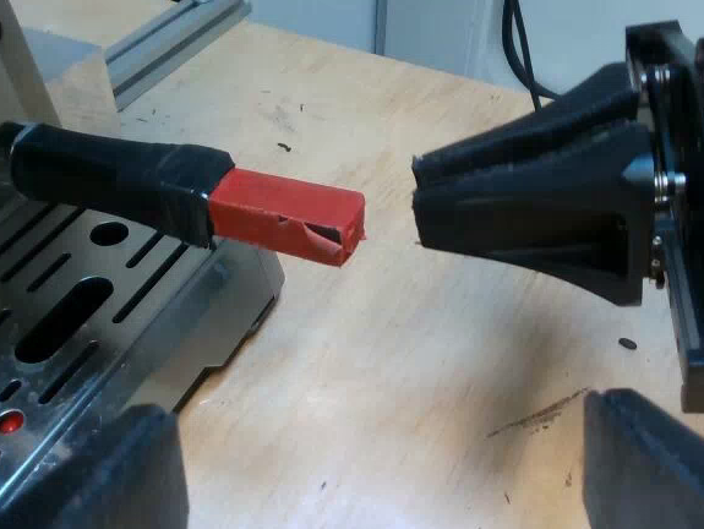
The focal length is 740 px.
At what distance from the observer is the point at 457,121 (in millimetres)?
577

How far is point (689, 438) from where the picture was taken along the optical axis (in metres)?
0.095

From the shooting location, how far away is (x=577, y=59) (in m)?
1.344

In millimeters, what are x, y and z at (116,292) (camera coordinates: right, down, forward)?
(-110, 13, 350)

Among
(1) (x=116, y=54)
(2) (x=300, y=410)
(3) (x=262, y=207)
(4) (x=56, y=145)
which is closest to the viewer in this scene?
(3) (x=262, y=207)

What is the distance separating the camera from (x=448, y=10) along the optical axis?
1319 millimetres

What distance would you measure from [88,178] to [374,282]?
22.5cm

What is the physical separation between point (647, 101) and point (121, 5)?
1.947ft

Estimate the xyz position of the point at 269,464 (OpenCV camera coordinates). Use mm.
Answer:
(-38, 94, 347)

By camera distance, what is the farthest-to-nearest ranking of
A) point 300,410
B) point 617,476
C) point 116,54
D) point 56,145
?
point 116,54, point 300,410, point 56,145, point 617,476

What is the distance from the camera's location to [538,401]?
380 mm

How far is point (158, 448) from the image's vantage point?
4.20 inches

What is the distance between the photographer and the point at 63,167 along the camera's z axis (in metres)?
0.245

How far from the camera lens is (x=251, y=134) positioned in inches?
21.83

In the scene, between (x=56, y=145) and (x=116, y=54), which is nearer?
(x=56, y=145)

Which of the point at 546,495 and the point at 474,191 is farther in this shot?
the point at 546,495

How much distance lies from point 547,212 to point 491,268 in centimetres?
23.0

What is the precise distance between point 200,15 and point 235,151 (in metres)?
0.171

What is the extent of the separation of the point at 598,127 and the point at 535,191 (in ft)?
0.103

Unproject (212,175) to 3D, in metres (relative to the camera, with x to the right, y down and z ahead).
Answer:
(-0.044, -0.028, 0.235)

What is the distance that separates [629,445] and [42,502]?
0.074 meters

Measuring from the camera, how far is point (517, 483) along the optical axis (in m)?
0.344

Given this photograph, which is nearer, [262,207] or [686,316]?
[686,316]
